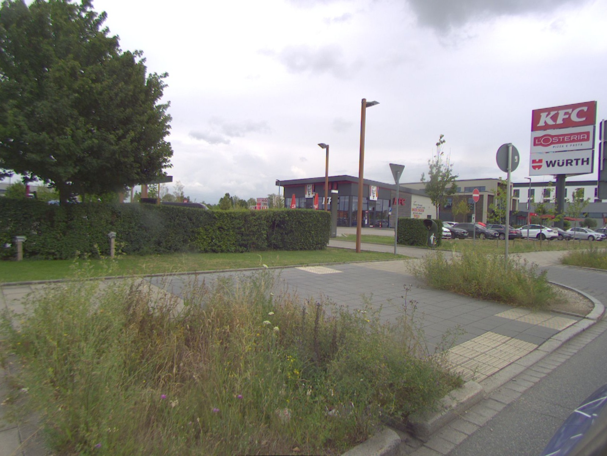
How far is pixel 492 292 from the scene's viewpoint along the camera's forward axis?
7.29m

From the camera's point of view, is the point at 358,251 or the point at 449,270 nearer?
the point at 449,270

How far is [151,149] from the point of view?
354 inches

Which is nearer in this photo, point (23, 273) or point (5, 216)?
point (23, 273)

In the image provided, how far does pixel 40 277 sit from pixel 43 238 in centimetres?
296

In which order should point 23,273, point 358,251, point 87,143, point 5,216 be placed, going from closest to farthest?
1. point 23,273
2. point 87,143
3. point 5,216
4. point 358,251

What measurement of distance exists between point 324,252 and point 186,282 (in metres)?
7.28

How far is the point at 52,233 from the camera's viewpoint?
8.72 meters

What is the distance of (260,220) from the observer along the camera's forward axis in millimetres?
13065

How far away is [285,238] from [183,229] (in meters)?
3.91

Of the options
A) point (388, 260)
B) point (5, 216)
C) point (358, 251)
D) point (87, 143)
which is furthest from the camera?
point (358, 251)

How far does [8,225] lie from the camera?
817cm

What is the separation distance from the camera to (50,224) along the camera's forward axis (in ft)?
29.8

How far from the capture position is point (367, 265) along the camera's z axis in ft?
35.0

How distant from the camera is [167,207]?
1081 cm

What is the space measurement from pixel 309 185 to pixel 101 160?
48309mm

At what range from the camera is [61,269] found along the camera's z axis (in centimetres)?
690

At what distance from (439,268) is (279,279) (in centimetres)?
337

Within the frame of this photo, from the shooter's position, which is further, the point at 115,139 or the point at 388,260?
the point at 388,260

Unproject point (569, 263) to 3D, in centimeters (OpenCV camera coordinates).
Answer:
(964, 122, 1422)

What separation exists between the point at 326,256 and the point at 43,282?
306 inches

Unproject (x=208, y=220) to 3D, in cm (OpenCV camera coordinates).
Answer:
(-303, -22, 1188)

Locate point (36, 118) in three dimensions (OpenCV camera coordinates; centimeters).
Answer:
(-527, -207, 714)
